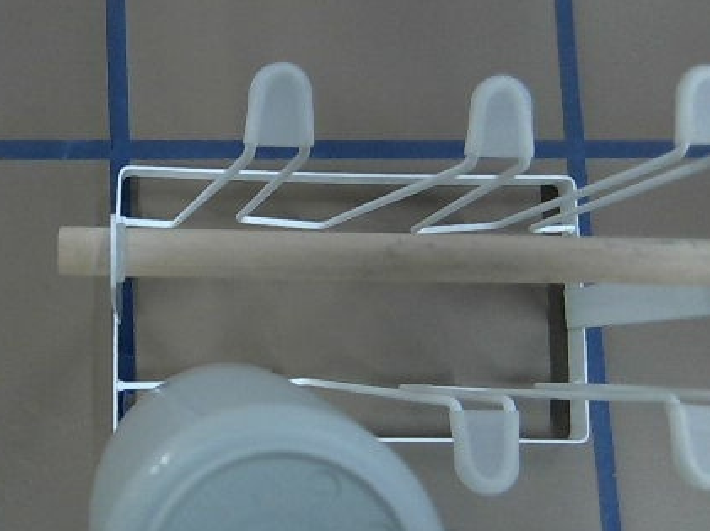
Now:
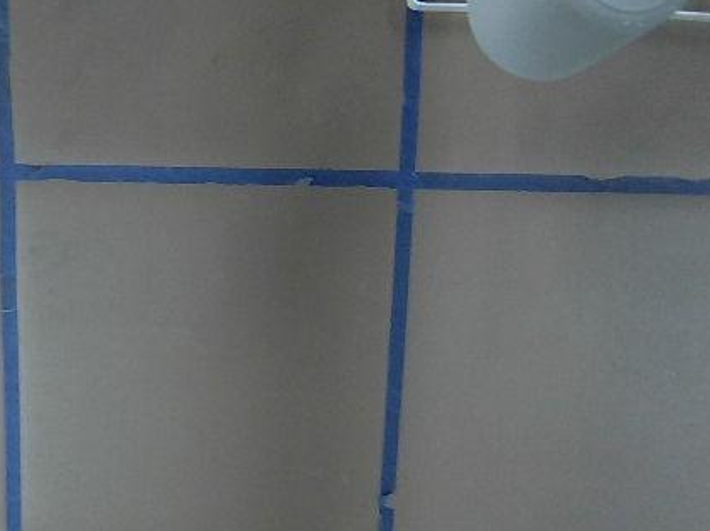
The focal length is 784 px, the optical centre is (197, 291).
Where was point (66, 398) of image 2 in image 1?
out of view
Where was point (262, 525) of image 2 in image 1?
out of view
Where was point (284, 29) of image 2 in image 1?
out of view
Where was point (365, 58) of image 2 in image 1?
[64, 501]
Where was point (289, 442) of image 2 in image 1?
out of view
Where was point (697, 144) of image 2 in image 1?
out of view
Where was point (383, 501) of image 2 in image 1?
out of view
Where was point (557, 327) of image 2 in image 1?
out of view
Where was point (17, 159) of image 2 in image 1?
out of view
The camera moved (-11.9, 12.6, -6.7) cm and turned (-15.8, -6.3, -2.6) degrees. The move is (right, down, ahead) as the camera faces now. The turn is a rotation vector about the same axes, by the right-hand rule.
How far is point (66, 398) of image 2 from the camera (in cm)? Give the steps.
Same point in image 1: out of view, so can't triangulate
Depth by eye ≈ 49.2 cm
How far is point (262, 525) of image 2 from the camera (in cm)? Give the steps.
Same point in image 1: out of view, so can't triangulate
Depth by eye ≈ 50.0 cm
